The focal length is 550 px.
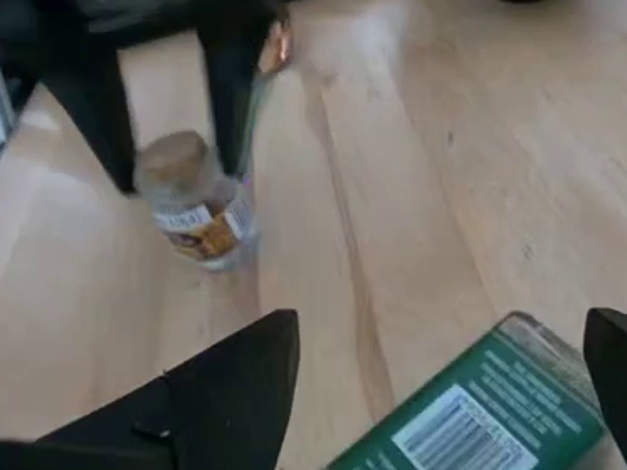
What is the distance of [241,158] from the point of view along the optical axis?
9.44 inches

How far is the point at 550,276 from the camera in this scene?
0.207 meters

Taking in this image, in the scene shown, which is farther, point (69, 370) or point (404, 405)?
point (69, 370)

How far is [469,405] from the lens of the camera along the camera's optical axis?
0.448 ft

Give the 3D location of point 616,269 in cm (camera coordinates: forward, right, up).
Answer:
(19.9, 11.9, -1.4)

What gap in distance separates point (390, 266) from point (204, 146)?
95 mm

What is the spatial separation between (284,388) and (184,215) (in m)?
0.160

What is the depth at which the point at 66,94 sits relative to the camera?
235 millimetres

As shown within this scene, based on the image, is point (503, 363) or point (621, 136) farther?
point (621, 136)

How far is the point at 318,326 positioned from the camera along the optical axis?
0.734 feet

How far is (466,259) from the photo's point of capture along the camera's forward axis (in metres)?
0.226

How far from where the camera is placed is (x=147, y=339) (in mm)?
247

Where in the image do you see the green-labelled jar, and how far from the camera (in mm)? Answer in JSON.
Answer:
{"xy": [469, 425], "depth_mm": 133}

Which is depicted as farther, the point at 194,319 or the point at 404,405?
the point at 194,319

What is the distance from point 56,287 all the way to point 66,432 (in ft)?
0.806

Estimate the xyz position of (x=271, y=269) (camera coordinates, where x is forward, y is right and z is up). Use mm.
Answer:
(255, -18, -16)

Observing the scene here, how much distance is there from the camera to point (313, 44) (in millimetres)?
411

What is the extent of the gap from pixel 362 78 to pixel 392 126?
0.064m
